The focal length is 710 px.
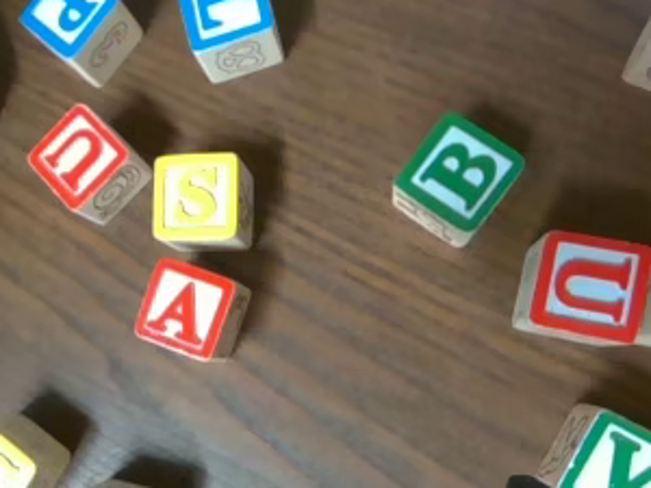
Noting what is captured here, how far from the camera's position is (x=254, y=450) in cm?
25.5

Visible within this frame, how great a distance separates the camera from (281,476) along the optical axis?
25.3 cm

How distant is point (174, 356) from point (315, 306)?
2.25 inches

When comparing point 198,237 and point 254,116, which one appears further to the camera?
point 254,116

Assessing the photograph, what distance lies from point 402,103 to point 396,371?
9.9cm

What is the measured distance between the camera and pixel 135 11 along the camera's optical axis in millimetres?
289

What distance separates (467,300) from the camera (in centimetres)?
25.9

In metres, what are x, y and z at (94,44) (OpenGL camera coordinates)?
(-0.087, 0.076, -0.261)

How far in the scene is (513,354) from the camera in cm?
25.4

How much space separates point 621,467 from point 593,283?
5.4 centimetres

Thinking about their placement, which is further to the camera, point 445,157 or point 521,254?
point 521,254

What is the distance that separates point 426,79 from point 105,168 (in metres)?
0.122

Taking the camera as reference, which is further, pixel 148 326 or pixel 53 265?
pixel 53 265

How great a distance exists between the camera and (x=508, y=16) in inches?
10.80

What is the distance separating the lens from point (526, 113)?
0.268 metres

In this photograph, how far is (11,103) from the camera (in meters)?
0.287

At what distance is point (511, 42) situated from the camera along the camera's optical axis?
0.895 feet

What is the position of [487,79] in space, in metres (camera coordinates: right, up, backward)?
(0.056, 0.058, -0.271)

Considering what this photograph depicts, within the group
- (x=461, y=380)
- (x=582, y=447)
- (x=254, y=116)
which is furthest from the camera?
(x=254, y=116)

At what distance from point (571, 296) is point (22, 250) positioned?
0.668 feet

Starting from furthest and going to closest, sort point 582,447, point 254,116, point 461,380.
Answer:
point 254,116, point 461,380, point 582,447

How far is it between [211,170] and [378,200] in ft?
0.209

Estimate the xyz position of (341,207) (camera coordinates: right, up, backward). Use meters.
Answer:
(0.005, 0.013, -0.268)
